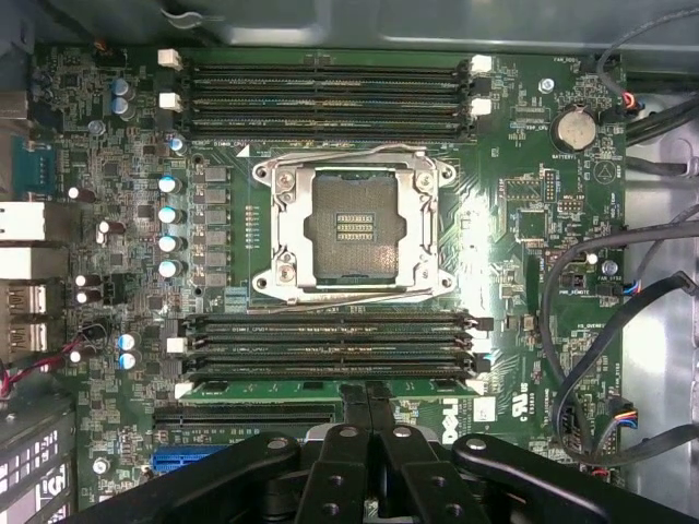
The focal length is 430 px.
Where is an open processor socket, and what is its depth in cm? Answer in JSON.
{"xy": [355, 230], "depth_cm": 21.7}
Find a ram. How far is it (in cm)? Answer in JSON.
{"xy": [329, 386], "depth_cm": 20.7}
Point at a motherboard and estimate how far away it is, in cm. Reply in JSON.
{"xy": [513, 217], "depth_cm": 22.3}
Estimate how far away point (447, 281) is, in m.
0.221
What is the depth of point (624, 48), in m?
0.213
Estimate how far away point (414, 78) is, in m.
0.215
